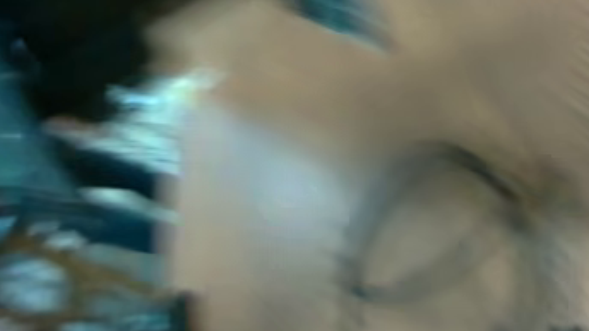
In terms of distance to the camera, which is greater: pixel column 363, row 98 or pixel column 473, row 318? pixel column 363, row 98
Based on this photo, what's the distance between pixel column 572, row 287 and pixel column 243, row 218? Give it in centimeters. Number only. 35.6
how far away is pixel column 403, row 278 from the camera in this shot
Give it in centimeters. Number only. 39.6
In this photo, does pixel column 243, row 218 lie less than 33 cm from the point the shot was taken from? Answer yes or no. no
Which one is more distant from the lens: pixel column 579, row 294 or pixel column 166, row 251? pixel column 166, row 251
